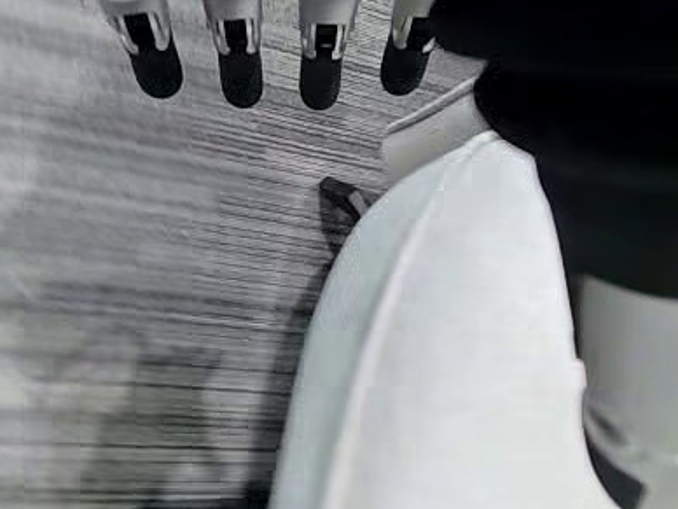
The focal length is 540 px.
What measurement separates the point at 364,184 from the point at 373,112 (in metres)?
0.092

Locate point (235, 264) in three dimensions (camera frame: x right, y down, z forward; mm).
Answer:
(-117, 11, 611)

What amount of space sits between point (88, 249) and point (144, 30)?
46.0 cm

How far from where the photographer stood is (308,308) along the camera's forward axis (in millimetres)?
642

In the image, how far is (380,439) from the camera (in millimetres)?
313

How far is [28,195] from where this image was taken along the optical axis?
535 millimetres

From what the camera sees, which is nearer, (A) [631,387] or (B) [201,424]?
(A) [631,387]

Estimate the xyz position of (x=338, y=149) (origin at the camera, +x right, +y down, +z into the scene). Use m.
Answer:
(-0.001, -0.128, 0.659)

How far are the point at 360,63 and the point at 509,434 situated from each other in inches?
20.06

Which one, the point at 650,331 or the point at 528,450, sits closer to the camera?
the point at 650,331

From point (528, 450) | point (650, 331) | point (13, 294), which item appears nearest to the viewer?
point (650, 331)

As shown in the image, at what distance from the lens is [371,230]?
38.8 centimetres

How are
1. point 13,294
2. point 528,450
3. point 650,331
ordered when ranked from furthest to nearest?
point 13,294 > point 528,450 > point 650,331

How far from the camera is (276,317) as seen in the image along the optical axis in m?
0.627

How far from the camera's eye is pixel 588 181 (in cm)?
6.3

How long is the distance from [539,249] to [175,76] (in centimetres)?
21.1

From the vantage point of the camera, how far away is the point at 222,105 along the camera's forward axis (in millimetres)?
609

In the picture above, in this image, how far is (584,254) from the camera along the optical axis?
0.237 feet

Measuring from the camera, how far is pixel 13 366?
52.7 centimetres

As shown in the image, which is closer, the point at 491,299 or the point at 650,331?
the point at 650,331

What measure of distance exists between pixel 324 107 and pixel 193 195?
43.0 centimetres

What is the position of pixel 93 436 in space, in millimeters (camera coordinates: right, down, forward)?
(-247, 182, 553)

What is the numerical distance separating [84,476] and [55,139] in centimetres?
33.9
